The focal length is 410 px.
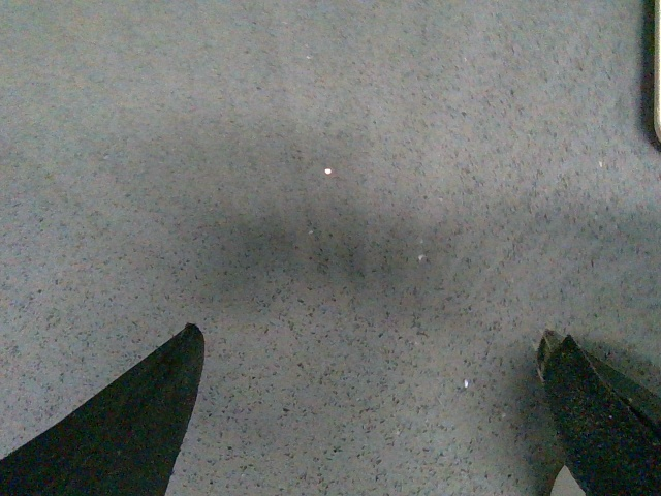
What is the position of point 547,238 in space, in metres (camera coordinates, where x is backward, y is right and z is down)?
(-0.267, 0.142, -0.010)

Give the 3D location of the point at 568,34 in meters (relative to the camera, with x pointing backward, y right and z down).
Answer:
(-0.342, 0.200, -0.184)

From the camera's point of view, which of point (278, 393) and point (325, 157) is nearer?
point (278, 393)

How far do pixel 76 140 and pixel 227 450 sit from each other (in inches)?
11.31

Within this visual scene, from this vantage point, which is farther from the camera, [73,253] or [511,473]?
[73,253]

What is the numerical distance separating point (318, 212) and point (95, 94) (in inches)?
9.86

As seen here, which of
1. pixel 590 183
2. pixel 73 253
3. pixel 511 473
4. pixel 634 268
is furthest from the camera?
pixel 73 253

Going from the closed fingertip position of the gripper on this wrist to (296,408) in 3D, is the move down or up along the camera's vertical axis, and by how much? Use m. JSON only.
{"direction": "down", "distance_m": 0.071}

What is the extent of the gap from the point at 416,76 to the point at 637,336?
0.799 ft

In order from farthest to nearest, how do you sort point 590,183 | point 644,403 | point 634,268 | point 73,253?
1. point 73,253
2. point 590,183
3. point 634,268
4. point 644,403

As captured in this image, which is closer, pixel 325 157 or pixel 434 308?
pixel 434 308

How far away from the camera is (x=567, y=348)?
9.1cm

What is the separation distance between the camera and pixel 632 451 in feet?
0.239

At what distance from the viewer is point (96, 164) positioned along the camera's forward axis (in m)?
0.337

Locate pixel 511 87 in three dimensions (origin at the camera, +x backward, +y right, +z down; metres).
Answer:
(-0.323, 0.143, -0.132)

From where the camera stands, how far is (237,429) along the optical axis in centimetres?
24.4

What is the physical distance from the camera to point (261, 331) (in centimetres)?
26.5

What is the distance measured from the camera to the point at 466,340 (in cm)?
25.0

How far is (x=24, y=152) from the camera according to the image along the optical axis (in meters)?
0.353

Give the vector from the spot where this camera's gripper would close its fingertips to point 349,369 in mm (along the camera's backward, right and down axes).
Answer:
(-149, 3, 49)

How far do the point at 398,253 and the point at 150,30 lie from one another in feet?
1.121

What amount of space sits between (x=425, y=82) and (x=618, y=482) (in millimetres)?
317

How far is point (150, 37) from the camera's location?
0.401 m

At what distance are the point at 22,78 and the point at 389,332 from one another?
1.393ft

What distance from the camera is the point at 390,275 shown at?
0.268 meters

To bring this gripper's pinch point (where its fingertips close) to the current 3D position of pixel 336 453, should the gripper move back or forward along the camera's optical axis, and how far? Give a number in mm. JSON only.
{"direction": "forward", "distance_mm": 133}

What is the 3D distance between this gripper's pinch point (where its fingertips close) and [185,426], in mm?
46
